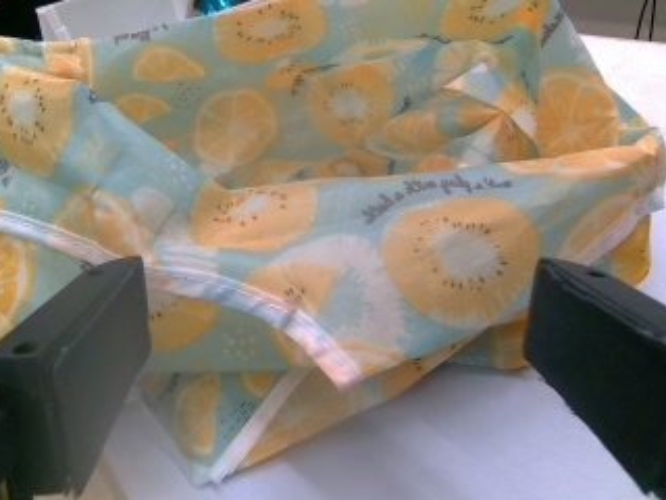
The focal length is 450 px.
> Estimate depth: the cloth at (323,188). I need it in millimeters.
approximately 163mm
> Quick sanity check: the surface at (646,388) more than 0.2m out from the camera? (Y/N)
N
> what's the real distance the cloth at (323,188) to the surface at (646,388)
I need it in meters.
approximately 0.111m
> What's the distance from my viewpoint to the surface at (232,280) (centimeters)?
approximately 14.1cm
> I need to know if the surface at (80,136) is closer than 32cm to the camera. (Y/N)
Y
